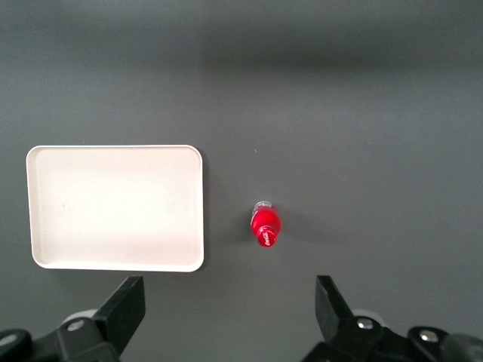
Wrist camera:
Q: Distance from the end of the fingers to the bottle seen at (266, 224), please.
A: 298 mm.
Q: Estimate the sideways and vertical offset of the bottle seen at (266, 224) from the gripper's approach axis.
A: 40 mm to the right; 51 mm down.
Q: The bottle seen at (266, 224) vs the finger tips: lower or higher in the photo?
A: Higher.
